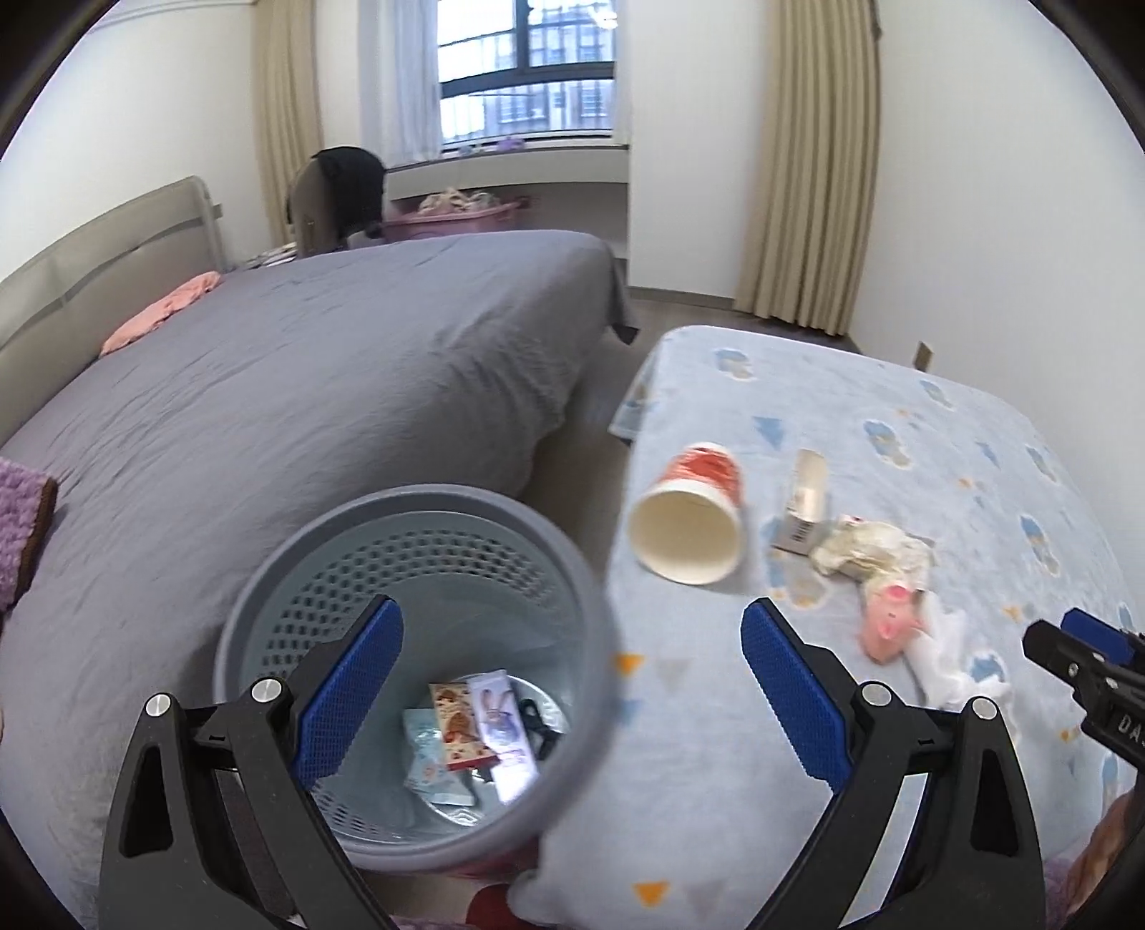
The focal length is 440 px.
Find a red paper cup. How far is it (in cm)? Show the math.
Location: (690, 511)
Edge pixels: (628, 516), (742, 513)
Apparent span = √((742 − 628)² + (516 − 513)²) = 114 px
Real span ≈ 6.8 cm
Distance from the camera = focal length × real span ÷ apparent span = 440 × 6.8 ÷ 114 = 26.2 cm
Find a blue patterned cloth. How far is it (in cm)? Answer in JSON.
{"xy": [930, 429], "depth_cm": 41.3}
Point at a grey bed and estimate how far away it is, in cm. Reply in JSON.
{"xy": [300, 400], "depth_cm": 41.9}
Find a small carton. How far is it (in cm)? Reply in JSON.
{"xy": [805, 501], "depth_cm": 27.7}
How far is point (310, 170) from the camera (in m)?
1.222
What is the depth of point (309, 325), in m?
0.622
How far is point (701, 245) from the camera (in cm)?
172.2
